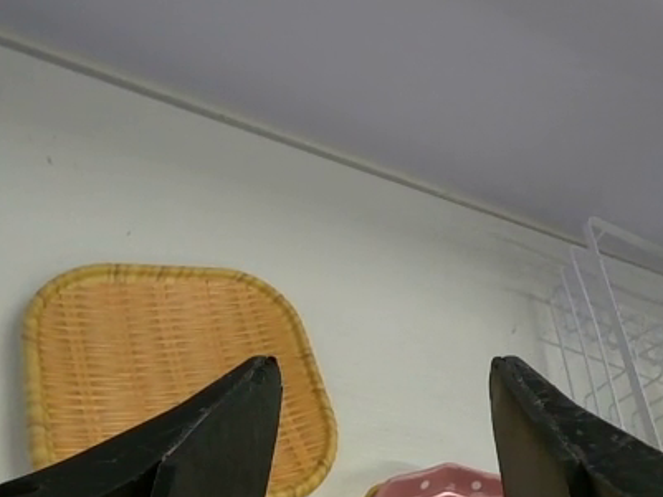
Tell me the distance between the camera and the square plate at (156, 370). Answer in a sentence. The distance between the camera and the square plate at (156, 370) comes out to 17.7 in.
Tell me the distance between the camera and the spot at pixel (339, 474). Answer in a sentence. The distance between the camera and the spot at pixel (339, 474) comes out to 18.1 in.
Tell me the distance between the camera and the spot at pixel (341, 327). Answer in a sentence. The distance between the camera and the spot at pixel (341, 327) comes out to 22.2 in.
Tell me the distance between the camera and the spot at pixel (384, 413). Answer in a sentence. The distance between the camera and the spot at pixel (384, 413) comes out to 20.3 in.
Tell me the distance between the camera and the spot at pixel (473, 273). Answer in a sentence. The distance between the camera and the spot at pixel (473, 273) comes out to 28.0 in.
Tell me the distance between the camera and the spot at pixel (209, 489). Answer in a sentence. The distance between the camera and the spot at pixel (209, 489) comes out to 3.9 in.
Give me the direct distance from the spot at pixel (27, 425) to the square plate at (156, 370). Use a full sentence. The real-world distance between the spot at pixel (27, 425) and the square plate at (156, 370) is approximately 3.4 in.
